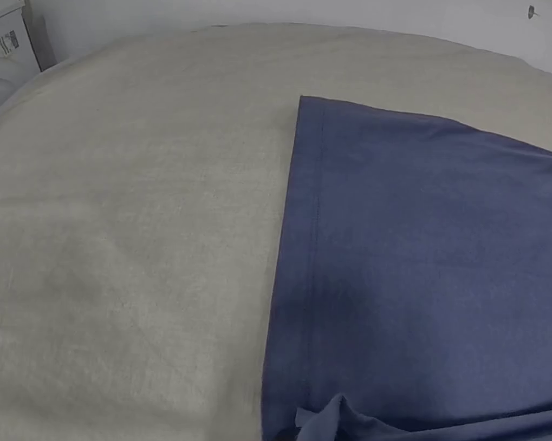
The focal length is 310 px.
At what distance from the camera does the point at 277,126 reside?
253 millimetres

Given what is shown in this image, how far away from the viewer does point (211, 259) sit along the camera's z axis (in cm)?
16.2

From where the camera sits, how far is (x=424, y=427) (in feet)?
0.30

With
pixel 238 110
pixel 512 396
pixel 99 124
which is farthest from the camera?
pixel 99 124

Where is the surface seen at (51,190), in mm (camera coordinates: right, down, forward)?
(-204, -40, 238)

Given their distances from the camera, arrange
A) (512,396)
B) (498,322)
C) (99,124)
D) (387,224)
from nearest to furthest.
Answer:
1. (512,396)
2. (498,322)
3. (387,224)
4. (99,124)

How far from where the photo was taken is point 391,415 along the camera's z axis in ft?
0.32

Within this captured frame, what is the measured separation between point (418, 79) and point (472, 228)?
0.905ft

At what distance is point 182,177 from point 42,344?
141mm

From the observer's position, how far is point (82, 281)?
6.39 inches

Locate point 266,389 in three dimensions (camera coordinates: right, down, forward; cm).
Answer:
(-0.5, 6.7, 11.0)

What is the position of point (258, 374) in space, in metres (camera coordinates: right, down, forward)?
(-0.009, 0.063, 0.116)

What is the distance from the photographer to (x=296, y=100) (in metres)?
0.29

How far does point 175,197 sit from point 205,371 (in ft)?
0.39

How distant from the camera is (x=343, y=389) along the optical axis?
10.6 centimetres

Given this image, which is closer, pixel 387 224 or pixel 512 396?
pixel 512 396

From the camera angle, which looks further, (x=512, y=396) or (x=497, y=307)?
(x=497, y=307)

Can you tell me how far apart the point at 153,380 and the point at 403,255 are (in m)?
0.14

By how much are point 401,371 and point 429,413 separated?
0.87 inches

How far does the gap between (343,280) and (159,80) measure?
0.39m

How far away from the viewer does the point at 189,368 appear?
121 millimetres

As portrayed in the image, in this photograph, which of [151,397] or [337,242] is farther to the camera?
[337,242]

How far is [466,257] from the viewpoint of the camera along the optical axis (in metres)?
0.14
